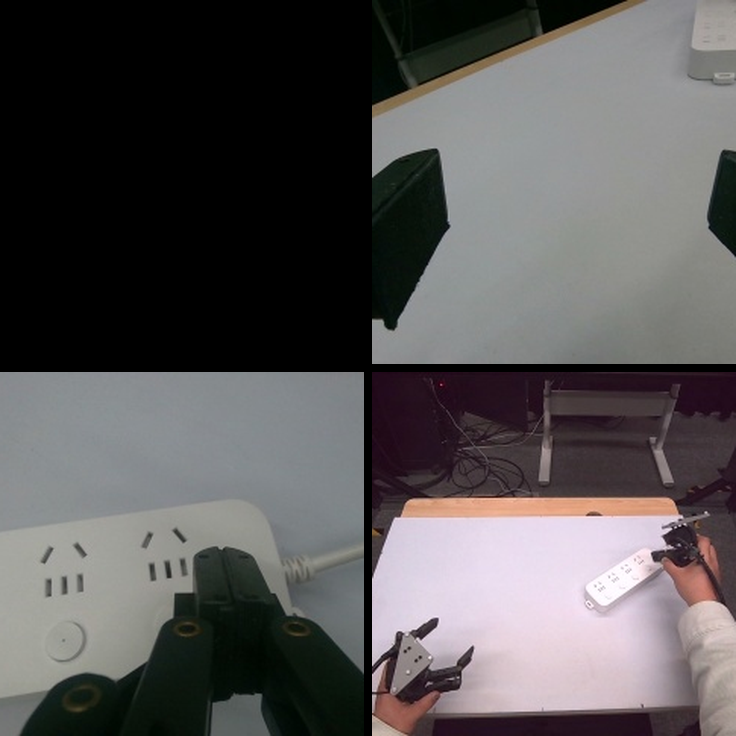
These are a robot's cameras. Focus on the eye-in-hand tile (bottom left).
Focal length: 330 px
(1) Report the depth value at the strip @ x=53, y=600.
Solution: Somewhere near 5.1 inches.
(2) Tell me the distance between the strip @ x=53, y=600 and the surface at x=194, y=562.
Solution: Close to 2.6 inches.
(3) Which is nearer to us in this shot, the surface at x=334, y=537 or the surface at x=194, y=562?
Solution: The surface at x=194, y=562 is nearer.
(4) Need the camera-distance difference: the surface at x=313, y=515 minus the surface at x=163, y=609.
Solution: The surface at x=313, y=515 sits 2.0 inches further back.
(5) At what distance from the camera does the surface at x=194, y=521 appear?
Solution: About 5.6 inches from the camera.
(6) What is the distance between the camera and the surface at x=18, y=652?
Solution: The depth is 4.8 inches.
